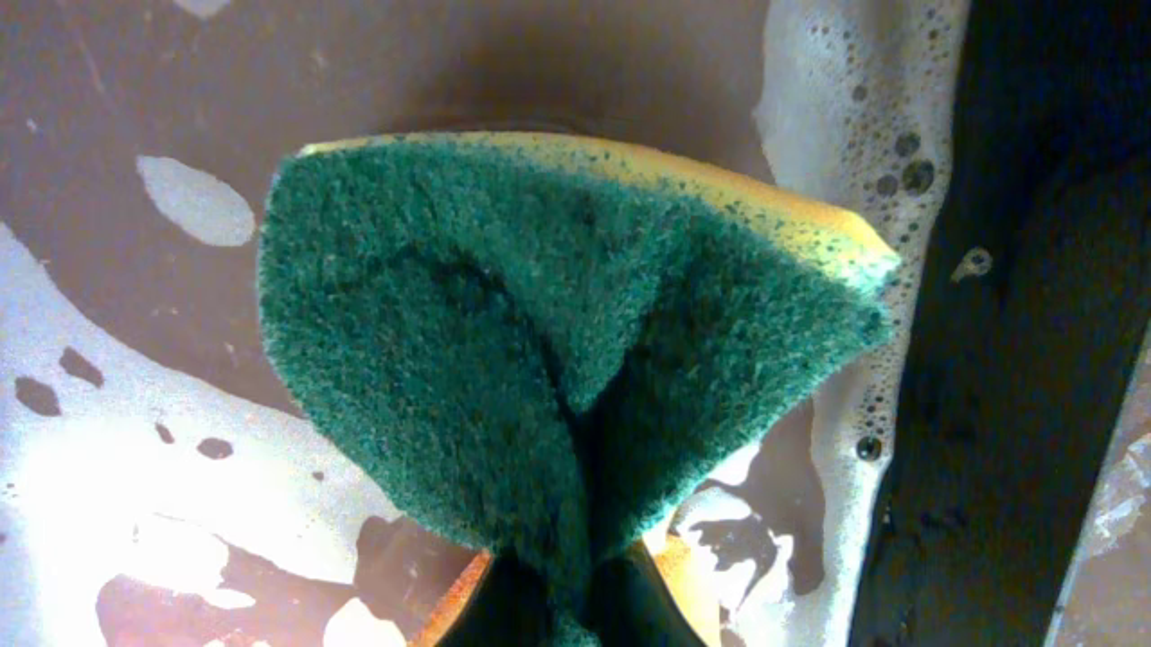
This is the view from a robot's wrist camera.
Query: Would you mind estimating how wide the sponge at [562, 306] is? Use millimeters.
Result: approx. 57 millimeters
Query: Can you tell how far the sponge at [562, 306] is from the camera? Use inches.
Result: approx. 2.9 inches
